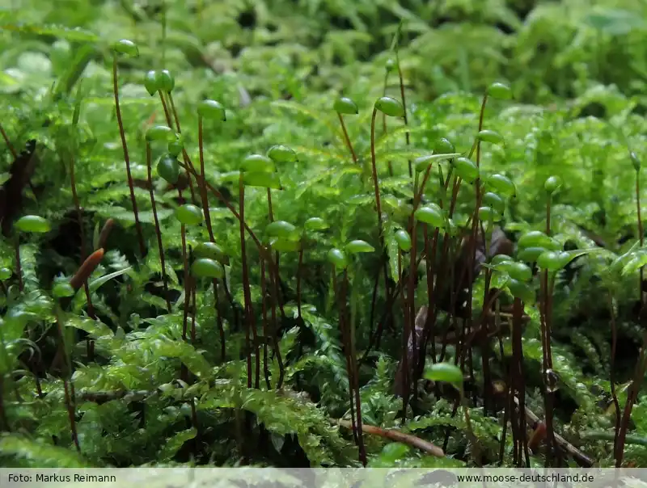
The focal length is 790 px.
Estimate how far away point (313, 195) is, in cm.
8.3
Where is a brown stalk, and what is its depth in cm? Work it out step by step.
Location: (127, 159)
Endpoints: (112, 59), (141, 254)
Span in the image = sqrt((141 - 112)^2 + (254 - 59)^2) = 197 px
True span ≈ 1.9 cm
Distance = focal length * true span / span in the image = 790 * 1.9 / 197 = 7.6 cm
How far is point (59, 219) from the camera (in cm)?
8.1
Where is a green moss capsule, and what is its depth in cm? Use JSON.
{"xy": [445, 374], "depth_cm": 5.1}
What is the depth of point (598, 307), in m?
0.081
